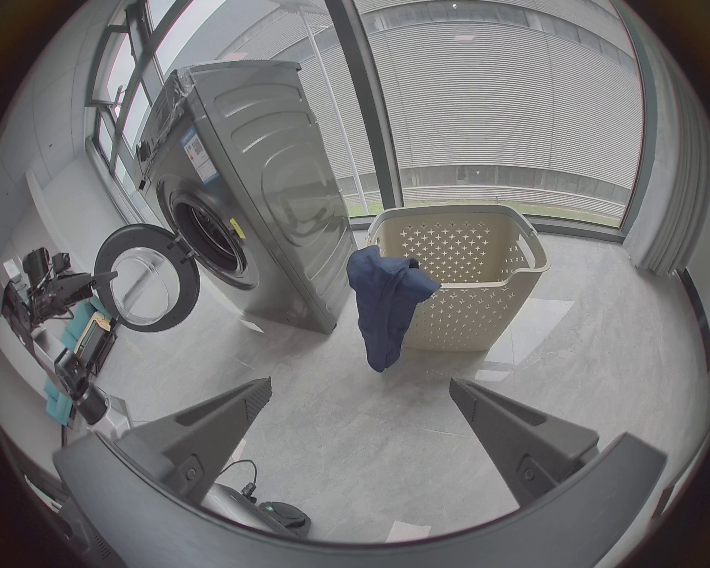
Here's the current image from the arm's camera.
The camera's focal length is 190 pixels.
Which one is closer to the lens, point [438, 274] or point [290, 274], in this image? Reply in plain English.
Point [290, 274] is the nearer one.
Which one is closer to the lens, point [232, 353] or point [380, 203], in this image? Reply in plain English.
Point [232, 353] is the nearer one.
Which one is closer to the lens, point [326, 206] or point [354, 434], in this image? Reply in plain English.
Point [354, 434] is the nearer one.
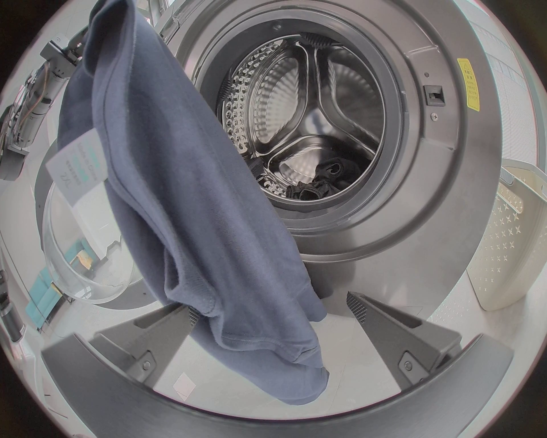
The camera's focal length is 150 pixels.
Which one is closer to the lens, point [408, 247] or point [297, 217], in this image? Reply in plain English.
Point [408, 247] is the nearer one.
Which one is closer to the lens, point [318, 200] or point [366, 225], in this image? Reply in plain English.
Point [366, 225] is the nearer one.
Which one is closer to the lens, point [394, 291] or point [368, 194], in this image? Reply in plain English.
Point [368, 194] is the nearer one.
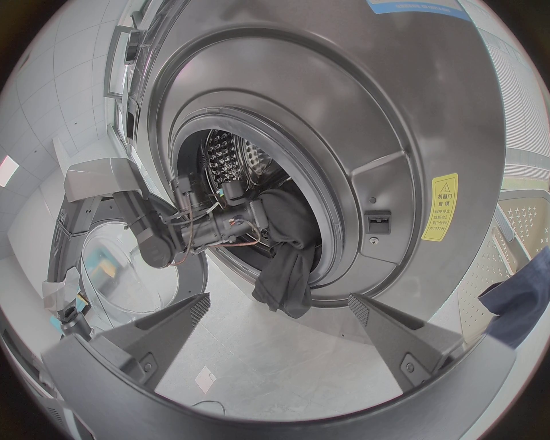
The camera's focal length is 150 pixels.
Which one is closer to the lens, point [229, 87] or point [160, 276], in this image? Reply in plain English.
Point [229, 87] is the nearer one.
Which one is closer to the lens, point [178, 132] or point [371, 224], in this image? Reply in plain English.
Point [371, 224] is the nearer one.
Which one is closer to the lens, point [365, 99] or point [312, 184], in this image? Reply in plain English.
Point [365, 99] is the nearer one.
